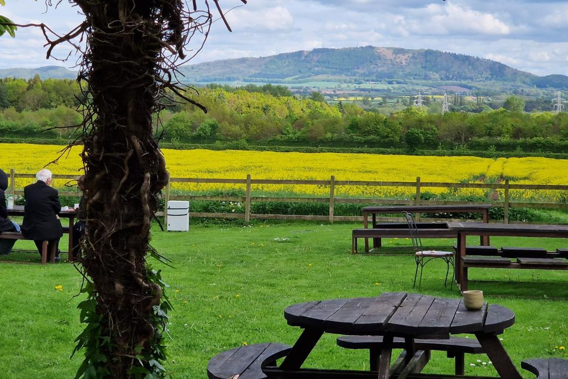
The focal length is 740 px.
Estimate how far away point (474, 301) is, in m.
4.262
